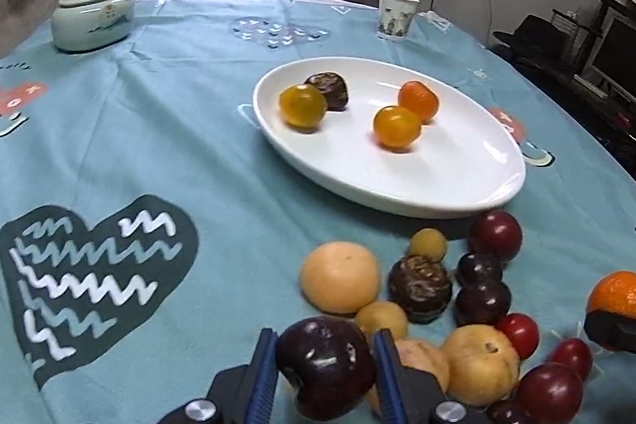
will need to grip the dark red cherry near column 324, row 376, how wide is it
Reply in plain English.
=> roughly 26 mm
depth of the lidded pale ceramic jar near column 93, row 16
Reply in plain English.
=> I'd estimate 394 mm.
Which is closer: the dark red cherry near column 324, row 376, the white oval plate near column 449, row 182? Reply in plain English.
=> The nearer one is the dark red cherry.
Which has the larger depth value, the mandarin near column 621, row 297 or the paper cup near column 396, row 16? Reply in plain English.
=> The paper cup, by depth.
